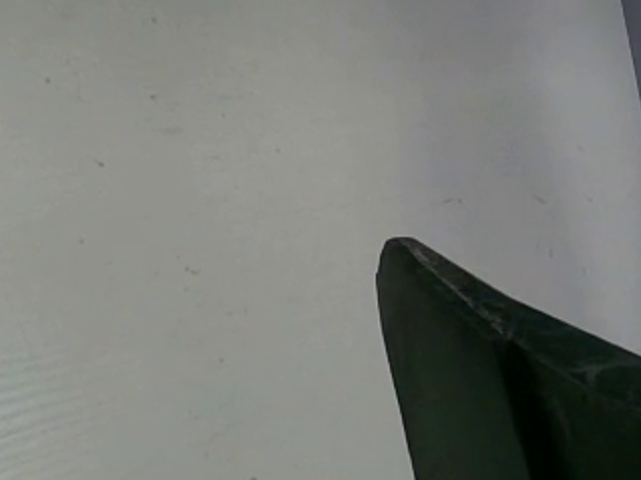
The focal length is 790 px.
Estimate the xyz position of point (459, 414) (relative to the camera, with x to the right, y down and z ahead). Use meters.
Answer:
(0.018, 0.023, 0.113)

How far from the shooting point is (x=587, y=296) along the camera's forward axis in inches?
23.18

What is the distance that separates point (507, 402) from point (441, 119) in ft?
1.22

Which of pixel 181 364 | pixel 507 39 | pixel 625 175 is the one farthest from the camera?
pixel 625 175

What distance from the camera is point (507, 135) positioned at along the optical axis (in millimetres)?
515

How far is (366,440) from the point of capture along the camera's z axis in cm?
37.7

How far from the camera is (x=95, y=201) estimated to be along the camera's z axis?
26.6 centimetres

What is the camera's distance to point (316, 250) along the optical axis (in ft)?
1.17

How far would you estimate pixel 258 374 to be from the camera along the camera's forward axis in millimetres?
324

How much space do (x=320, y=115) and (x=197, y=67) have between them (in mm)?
77

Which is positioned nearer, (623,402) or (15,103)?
(623,402)

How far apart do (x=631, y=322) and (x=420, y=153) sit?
0.977ft

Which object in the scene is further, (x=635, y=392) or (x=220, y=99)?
(x=220, y=99)

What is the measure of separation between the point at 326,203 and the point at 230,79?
0.255 feet

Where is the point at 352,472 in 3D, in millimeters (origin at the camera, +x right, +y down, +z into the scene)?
(13, 102, 367)

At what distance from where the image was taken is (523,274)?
1.686 feet

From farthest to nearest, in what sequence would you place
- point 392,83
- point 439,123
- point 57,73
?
point 439,123
point 392,83
point 57,73

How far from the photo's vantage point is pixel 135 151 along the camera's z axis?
0.920 ft

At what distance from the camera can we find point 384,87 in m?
0.41

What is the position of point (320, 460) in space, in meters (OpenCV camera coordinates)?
(-0.001, 0.093, 0.350)

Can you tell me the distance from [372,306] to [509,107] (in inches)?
7.89

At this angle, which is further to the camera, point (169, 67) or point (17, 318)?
point (169, 67)

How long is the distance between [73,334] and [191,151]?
0.09 metres
